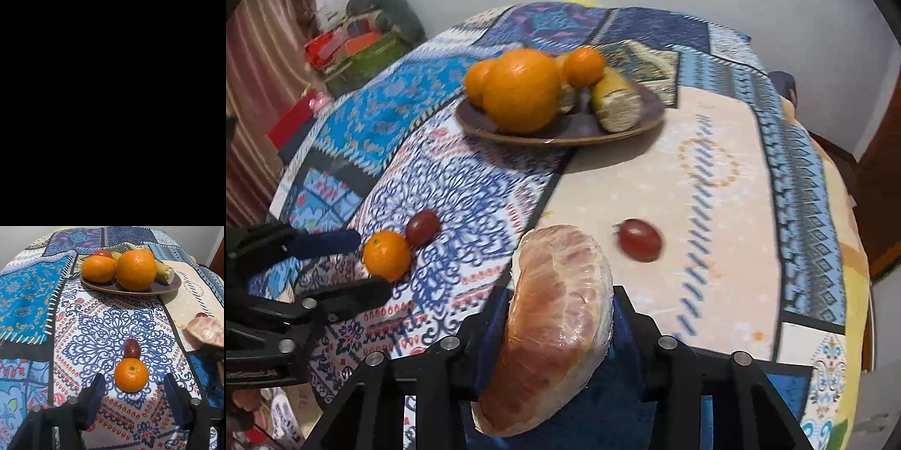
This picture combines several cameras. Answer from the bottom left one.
depth of pixel (37, 299)
In centimeters, please. Reply in plain English. -> In camera coordinates, pixel (37, 299) has a depth of 20.5 cm.
depth of pixel (66, 350)
In centimeters, please. Reply in plain English. -> In camera coordinates, pixel (66, 350) has a depth of 15.3 cm.
depth of the dark red grape located at (132, 348)
In centimeters, please. Reply in plain English. -> In camera coordinates, the dark red grape located at (132, 348) has a depth of 14.0 cm.
depth of pixel (220, 295)
In centimeters, please. Reply in plain English. -> In camera coordinates, pixel (220, 295) has a depth of 23.6 cm.
depth of pixel (81, 316)
In centimeters, please. Reply in plain English. -> In camera coordinates, pixel (81, 316) has a depth of 17.7 cm.
depth of the patterned tablecloth located at (28, 316)
In centimeters, please. Reply in plain English. -> In camera coordinates, the patterned tablecloth located at (28, 316) has a depth of 18.3 cm.
